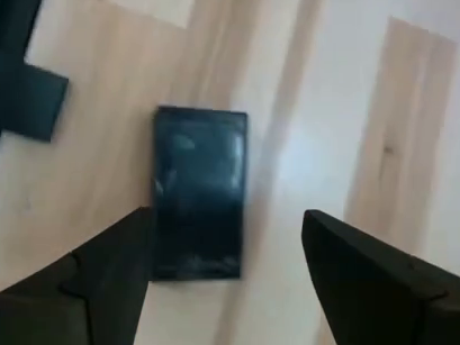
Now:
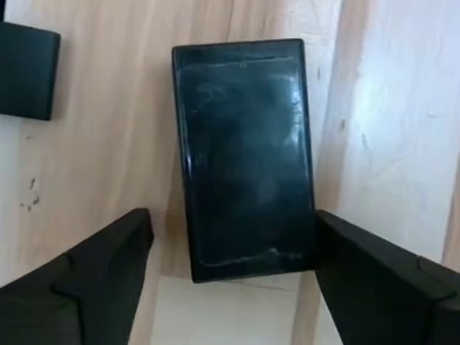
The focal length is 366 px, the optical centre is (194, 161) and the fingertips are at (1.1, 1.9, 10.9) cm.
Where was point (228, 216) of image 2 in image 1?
[180, 233]
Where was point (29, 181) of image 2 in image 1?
[24, 187]
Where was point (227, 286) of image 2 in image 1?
[171, 288]
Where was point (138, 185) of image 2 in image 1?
[113, 202]
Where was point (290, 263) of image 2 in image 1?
[227, 272]
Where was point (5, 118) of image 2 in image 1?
[10, 134]
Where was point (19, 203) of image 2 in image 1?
[12, 204]
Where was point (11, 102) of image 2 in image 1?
[23, 125]
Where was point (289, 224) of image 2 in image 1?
[229, 243]
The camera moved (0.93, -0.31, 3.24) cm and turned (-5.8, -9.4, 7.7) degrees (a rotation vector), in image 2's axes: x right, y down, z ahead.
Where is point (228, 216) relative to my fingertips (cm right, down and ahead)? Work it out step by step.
In image 1: (180, 233)
Lens distortion: small
With the camera's turn undone = (180, 233) rotated by (5.8, 9.4, -7.7) degrees = (247, 193)
Parallax in y = 193 − 216 = -23 px
Pixels from centre = 193 − 161 = 32 px
Depth = (focal length × move down − pixels from centre × move ahead) / parallax = (366 × (-0.31) − 32 × 3.24) / (-23) = (-113.46 − 103.68) / (-23) = -217.14 / (-23) = 9.4 cm
Right of the camera = (x − centre x) × depth / focal length = (228 − 194) × 9.4 / 366 = 0.9 cm
Down from the camera = (y − centre y) × depth / focal length = (216 − 161) × 9.4 / 366 = 1.4 cm
Offset = (right, down, depth) − fingertips = (0.9, 1.4, 9.4) − (1.1, 1.9, 10.9) = (-0.2, -0.5, -1.5) cm
If I closed now, would that point be between the fingertips? yes
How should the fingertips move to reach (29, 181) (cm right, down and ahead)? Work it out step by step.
In image 1: (24, 187)
Lens distortion: small
With the camera's turn undone = (24, 187) rotated by (5.8, 9.4, -7.7) degrees = (95, 167)
Parallax in x = 95 − 29 = 66 px
Pixels from centre = 95 − 194 = -99 px
Depth = (focal length × move right − pixels from centre × move ahead) / parallax = (366 × 0.93 − (-99) × 3.24) / 66 = (340.38 − (-320.76)) / 66 = 661.14 / 66 = 10.0 cm
Right of the camera = (x − centre x) × depth / focal length = (29 − 194) × 10.0 / 366 = -4.5 cm
Down from the camera = (y − centre y) × depth / focal length = (181 − 161) × 10.0 / 366 = 0.5 cm
Offset = (right, down, depth) − fingertips = (-4.5, 0.5, 10.0) − (1.1, 1.9, 10.9) = (-5.6, -1.4, -0.9) cm
If I closed now, would that point be between the fingertips? no
